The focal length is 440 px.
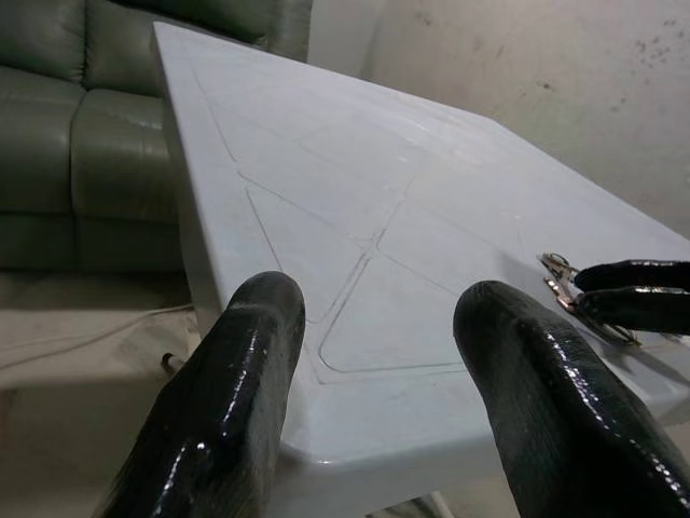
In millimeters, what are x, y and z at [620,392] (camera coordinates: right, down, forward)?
(38, 19, 62)

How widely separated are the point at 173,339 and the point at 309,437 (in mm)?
1005

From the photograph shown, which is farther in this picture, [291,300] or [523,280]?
[523,280]

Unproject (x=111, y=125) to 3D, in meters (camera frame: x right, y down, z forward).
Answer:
(-0.518, -0.285, 0.942)

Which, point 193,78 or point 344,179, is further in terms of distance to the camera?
point 193,78

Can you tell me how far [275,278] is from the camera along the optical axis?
4.02 inches

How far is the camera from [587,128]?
1.03 meters

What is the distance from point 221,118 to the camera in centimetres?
40.8

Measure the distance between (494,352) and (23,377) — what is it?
41.74 inches

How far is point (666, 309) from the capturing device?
10.41 inches

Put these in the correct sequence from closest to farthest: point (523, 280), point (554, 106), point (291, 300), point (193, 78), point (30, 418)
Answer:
point (291, 300)
point (523, 280)
point (193, 78)
point (30, 418)
point (554, 106)

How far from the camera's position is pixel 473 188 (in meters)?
0.49

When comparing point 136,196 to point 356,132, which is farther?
point 136,196

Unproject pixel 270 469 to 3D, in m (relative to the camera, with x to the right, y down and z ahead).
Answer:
(-0.013, 0.035, 0.072)

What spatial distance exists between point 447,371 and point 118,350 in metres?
0.97

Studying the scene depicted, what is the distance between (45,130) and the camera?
0.86 meters

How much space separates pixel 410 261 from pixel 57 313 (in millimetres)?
1007

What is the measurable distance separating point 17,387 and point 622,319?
1031mm

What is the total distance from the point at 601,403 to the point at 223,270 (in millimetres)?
180

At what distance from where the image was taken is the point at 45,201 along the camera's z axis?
2.917 ft

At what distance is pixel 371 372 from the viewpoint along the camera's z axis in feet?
0.60

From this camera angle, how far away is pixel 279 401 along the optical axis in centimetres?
7.9

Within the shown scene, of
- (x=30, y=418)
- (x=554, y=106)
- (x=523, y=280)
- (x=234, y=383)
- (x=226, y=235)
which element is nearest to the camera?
(x=234, y=383)
